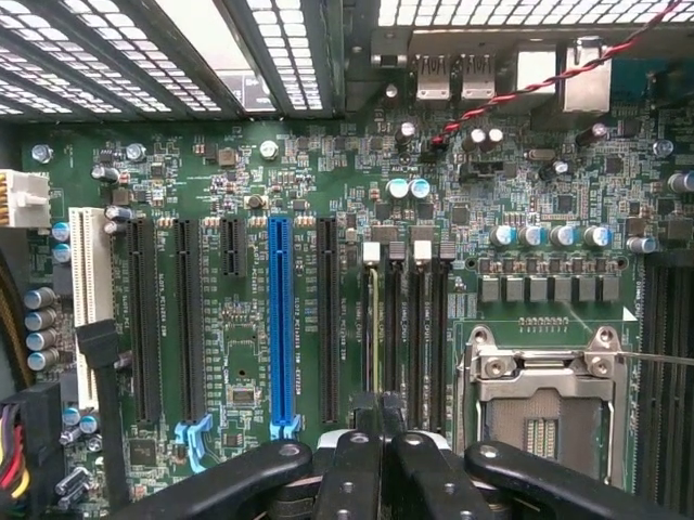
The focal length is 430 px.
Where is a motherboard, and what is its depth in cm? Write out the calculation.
Pixel: (283, 268)
Opposite edges: (42, 318), (642, 287)
Size in the image = sqrt((642 - 42)^2 + (318 - 287)^2) = 601 px
Physical size ≈ 26.7 cm
Depth = focal length * physical size / size in the image = 430 * 26.7 / 601 = 19.1 cm
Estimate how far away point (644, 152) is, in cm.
18.4
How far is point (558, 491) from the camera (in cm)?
8.1
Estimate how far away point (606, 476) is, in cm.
19.0
